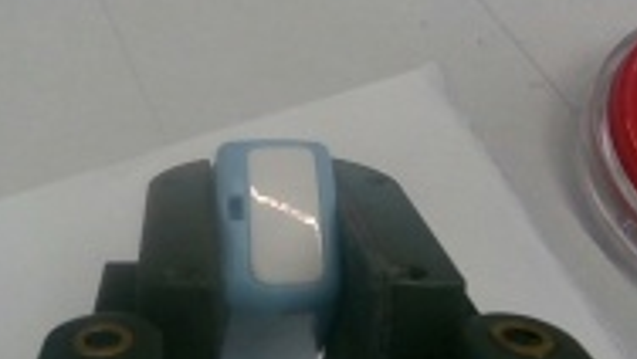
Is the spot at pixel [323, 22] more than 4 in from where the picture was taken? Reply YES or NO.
YES

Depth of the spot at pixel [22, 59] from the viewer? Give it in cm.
17.5 cm

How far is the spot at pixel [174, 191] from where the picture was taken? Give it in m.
0.093 m

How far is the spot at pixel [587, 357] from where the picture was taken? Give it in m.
0.072 m

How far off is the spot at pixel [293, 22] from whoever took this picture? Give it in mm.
190 mm

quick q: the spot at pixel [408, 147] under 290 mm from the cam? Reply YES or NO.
YES

